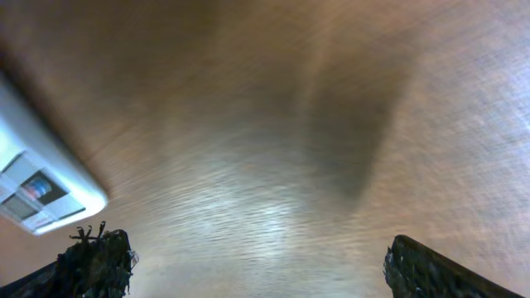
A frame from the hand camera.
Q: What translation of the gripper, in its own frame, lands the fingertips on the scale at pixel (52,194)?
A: Left: 16.1 centimeters / down: 4.6 centimeters / forward: 9.7 centimeters.
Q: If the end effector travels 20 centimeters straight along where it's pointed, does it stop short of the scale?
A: No.
